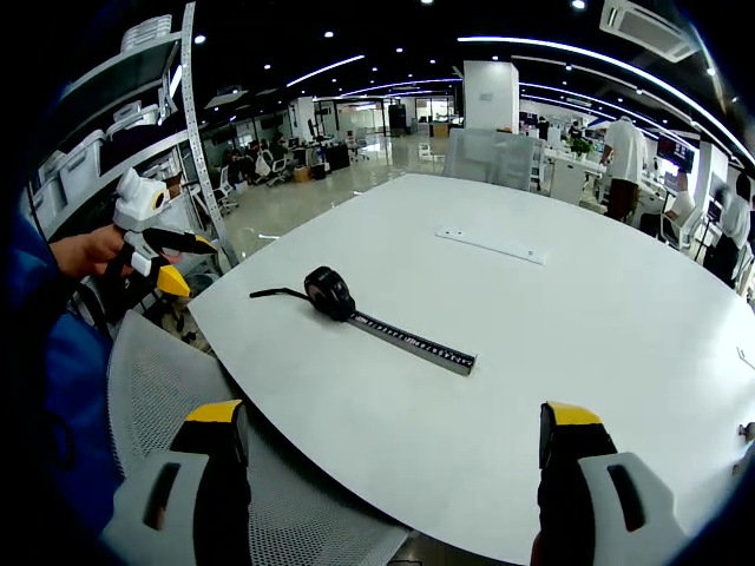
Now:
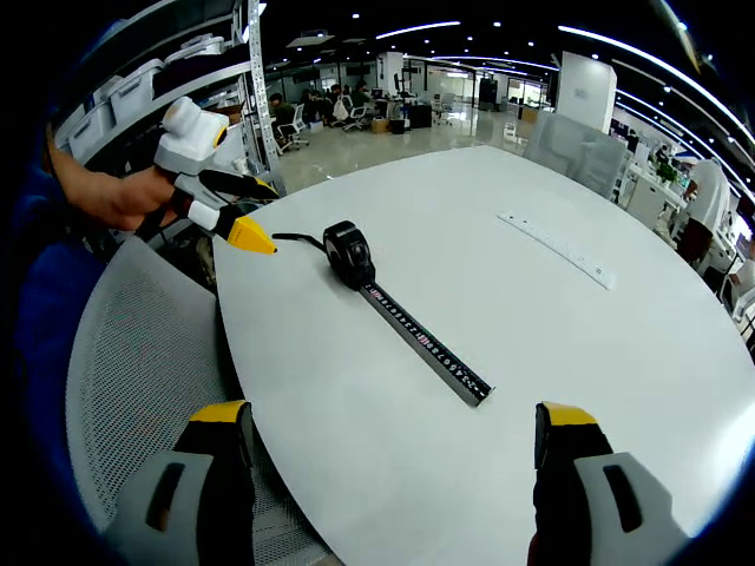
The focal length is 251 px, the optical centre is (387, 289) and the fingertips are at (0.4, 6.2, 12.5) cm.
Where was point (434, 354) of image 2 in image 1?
[423, 348]
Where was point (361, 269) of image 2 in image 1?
[344, 303]
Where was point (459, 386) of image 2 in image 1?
[451, 364]
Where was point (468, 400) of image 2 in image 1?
[461, 372]
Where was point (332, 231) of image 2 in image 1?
[312, 277]
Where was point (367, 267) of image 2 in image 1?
[347, 300]
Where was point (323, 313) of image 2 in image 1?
[319, 345]
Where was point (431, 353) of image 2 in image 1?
[420, 348]
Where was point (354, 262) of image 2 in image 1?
[338, 297]
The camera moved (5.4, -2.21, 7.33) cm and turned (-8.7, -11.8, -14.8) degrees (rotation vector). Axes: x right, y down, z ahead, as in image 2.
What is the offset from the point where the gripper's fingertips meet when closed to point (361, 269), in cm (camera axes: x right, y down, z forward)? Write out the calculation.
Match in image 1: (344, 303)
Lens distortion: small
With the camera's turn undone = (344, 303) rotated by (8.7, 11.8, 14.8) degrees = (398, 260)
Disparity in x = 398 − 361 = 37 px
Pixels from centre = 398 − 387 = 11 px
Depth = (focal length × move right − pixels from centre × move ahead) / disparity = (251 × 5.4 − 11 × 7.33) / 37 = (1355.4 − 80.63) / 37 = 1274.77 / 37 = 34.5 cm
Right of the camera = (x − centre x) × depth / focal length = (361 − 387) × 34.5 / 251 = -3.6 cm
Down from the camera = (y − centre y) × depth / focal length = (269 − 289) × 34.5 / 251 = -2.7 cm
From the fingertips = (right, down, depth) − fingertips = (-3.6, -2.7, 34.5) − (0.4, 6.2, 12.5) = (-4.0, -8.9, 22.0) cm
Between the fingers? no
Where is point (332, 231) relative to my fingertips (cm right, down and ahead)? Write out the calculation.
Match in image 1: (312, 277)
Lens distortion: small
With the camera's turn undone = (312, 277) rotated by (8.7, 11.8, 14.8) degrees = (374, 228)
Disparity in x = 374 − 332 = 42 px
Pixels from centre = 374 − 387 = -13 px
Depth = (focal length × move right − pixels from centre × move ahead) / disparity = (251 × 5.4 − (-13) × 7.33) / 42 = (1355.4 − (-95.29)) / 42 = 1450.69 / 42 = 34.5 cm
Right of the camera ≈ -7.9 cm
Down from the camera ≈ -8.2 cm
From the fingertips = (right, down, depth) − fingertips = (-7.9, -8.2, 34.5) − (0.4, 6.2, 12.5) = (-8.3, -14.4, 22.0) cm
Between the fingers? no
